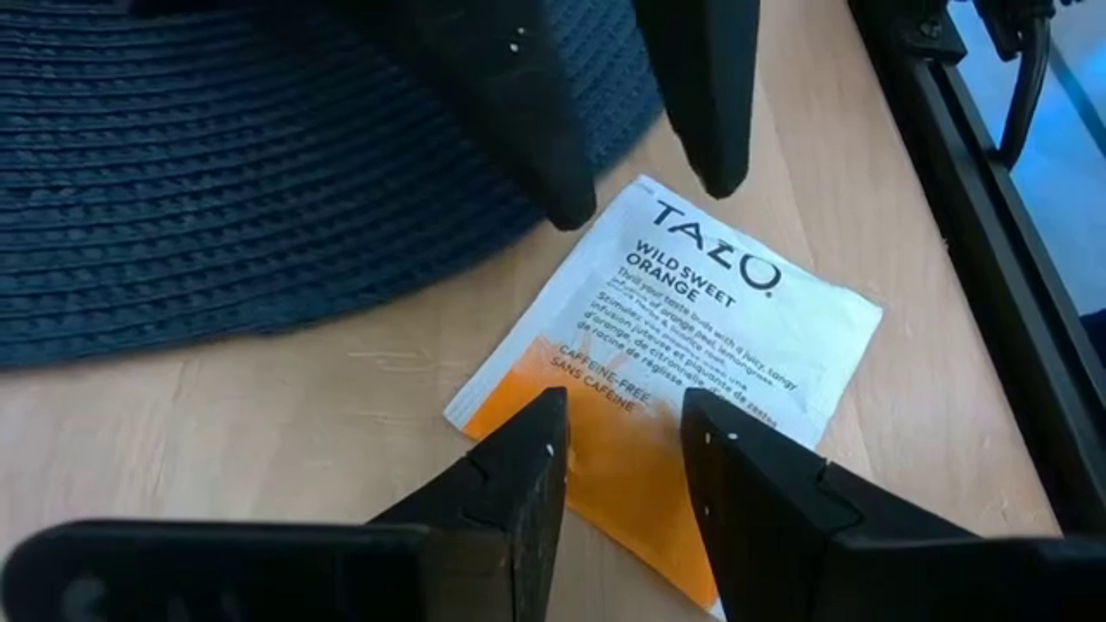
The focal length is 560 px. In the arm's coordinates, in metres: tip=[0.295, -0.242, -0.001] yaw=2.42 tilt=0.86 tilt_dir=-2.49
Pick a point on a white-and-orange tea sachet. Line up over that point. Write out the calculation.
White-and-orange tea sachet: pixel (693, 329)
Where the gripper would land: (604, 419)
Error right in the image ≈ 0.023 m
Error up in the image ≈ 0.024 m
Image right, in the arm's axes = (cos(yaw), sin(yaw)) = (cos(2.42), sin(2.42)) = (-0.751, 0.661)
Image up, in the arm's axes = (-sin(yaw), cos(yaw)) = (-0.661, -0.751)
Move = error right × image right + error up × image up = 0.023 × (-0.751, 0.661) + 0.024 × (-0.661, -0.751) = (-0.033, -0.003) m
Goal = tip + move = (0.295, -0.242) + (-0.033, -0.003) = (0.262, -0.245) m
Length of the move = √((-0.033)² + (-0.003)²) = 0.033 m
Lined up before the move (within 0.02 m)? 0.033 ≥ 0.02, so no
